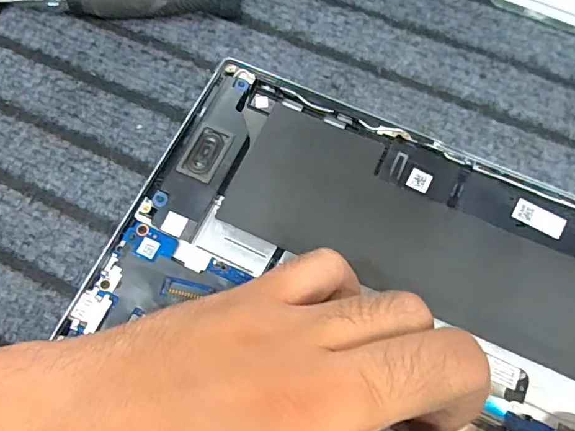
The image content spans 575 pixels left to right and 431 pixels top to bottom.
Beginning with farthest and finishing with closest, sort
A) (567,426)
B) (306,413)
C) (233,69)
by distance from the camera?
1. (233,69)
2. (567,426)
3. (306,413)

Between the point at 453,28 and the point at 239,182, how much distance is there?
153mm

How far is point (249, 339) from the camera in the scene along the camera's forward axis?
136 mm

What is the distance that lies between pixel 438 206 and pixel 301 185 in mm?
65

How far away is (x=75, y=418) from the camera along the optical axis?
130 mm

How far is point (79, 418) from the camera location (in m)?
0.130

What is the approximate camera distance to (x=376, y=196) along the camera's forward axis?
22.5 centimetres

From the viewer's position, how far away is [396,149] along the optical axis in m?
0.232

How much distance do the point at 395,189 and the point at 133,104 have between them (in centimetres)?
14.7

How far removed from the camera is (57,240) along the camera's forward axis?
0.226 m

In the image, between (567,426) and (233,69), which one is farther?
(233,69)

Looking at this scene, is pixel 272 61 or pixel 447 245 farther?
pixel 272 61

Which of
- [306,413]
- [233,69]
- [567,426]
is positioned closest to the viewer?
[306,413]

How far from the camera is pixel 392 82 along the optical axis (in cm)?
25.5

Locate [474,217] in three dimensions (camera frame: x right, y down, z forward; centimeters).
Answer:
(8.7, 0.1, 22.2)

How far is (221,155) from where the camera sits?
226mm

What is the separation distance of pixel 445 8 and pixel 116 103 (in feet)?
0.640

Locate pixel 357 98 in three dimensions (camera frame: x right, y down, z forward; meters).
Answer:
(0.038, -0.063, 0.255)

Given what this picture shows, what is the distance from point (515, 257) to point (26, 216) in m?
0.236

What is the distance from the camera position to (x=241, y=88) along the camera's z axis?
0.241 m

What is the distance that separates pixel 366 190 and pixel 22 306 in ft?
0.571

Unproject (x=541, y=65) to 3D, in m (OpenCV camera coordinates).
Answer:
(0.138, -0.082, 0.262)

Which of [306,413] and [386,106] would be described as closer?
[306,413]
